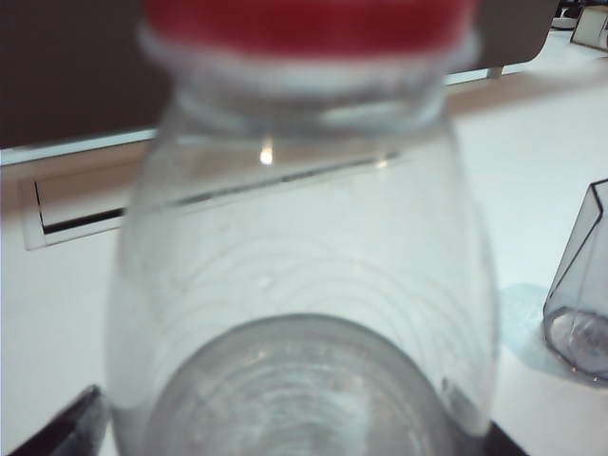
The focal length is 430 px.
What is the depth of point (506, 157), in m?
0.49
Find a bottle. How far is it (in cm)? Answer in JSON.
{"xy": [300, 309], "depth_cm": 27.7}
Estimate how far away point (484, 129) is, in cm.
55.7
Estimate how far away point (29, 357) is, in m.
0.26
